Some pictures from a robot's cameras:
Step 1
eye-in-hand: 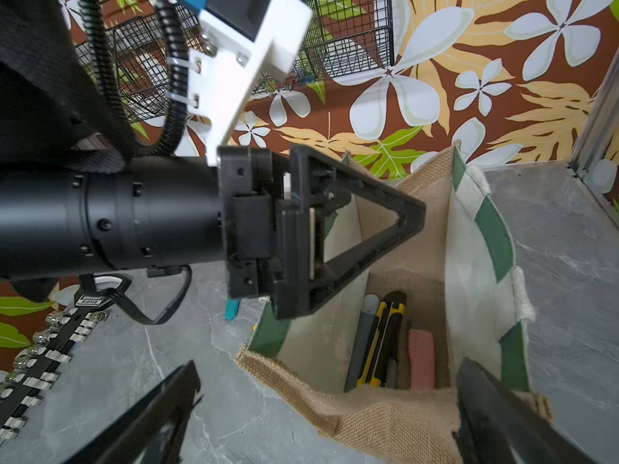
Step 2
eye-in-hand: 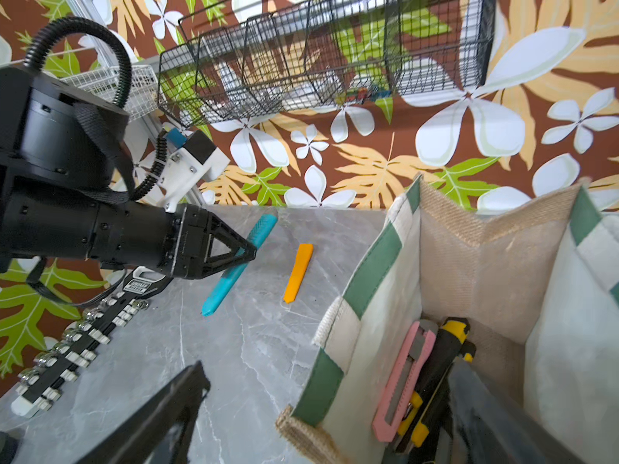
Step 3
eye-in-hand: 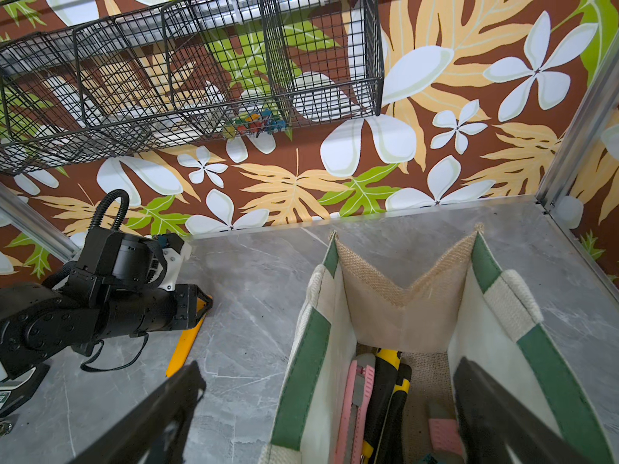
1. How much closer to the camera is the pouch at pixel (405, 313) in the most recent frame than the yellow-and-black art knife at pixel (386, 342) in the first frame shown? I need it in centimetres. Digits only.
12.5
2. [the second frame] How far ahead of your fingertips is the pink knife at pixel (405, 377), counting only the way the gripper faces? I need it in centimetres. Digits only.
14.4
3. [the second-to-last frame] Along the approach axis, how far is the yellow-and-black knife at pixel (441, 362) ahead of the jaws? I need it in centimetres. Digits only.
16.0
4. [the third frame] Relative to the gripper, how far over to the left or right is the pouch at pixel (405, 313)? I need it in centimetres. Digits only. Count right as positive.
7.6
